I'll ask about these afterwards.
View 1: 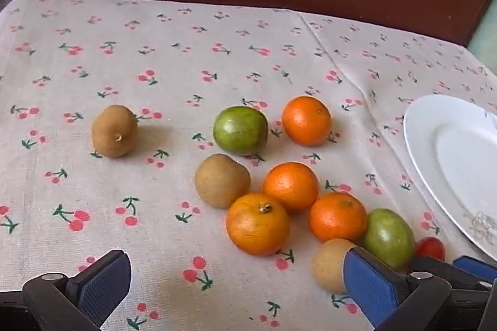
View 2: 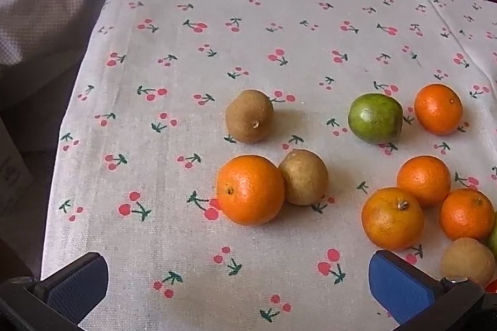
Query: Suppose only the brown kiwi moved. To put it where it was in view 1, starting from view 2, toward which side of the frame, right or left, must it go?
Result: left
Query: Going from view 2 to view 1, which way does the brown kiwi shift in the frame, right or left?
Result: left
